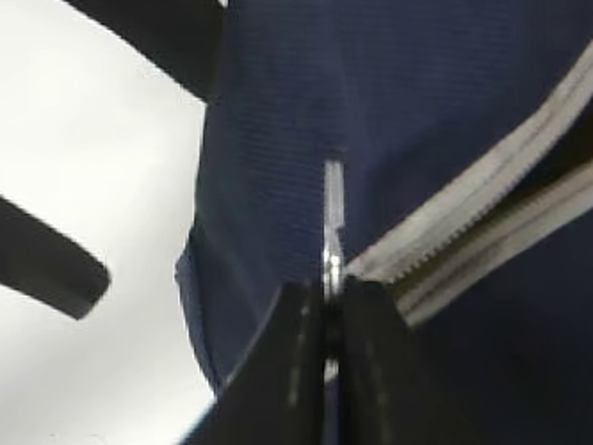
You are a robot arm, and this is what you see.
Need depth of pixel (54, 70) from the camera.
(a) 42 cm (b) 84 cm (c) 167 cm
(a) 42 cm
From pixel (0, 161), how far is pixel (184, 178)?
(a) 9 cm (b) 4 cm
(a) 9 cm
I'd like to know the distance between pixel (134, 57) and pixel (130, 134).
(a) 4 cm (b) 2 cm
(a) 4 cm
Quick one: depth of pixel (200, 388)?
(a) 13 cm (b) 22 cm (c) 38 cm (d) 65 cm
(c) 38 cm
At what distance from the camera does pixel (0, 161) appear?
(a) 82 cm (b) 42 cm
(b) 42 cm
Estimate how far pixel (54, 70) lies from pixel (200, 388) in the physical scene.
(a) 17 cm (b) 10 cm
(a) 17 cm
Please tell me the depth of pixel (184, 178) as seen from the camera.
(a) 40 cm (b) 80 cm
(a) 40 cm
